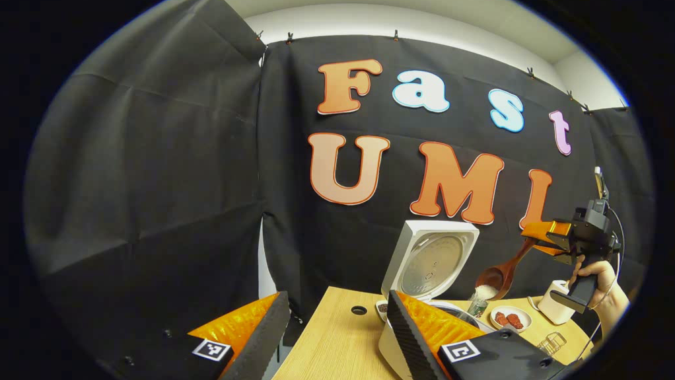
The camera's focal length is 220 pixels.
Input: depth of the white rice cooker seen at x=394, y=359
Output: It's roughly 31.5 centimeters from the lens.
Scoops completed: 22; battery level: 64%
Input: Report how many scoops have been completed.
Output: 22 scoops have been completed.
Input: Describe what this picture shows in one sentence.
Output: A fisheye view shows a wooden table with an open white cooker, a small plate of food and a wooden spoon held by a second gripper, in front of a black curtain with large letters reading "Fast UMI".
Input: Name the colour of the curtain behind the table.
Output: Black.
Input: What's the camera depth reading for the wooden spoon seen at x=498, y=276?
Output: Around 29.9 centimeters.
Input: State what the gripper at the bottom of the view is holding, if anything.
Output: Nothing, its jaws are open.
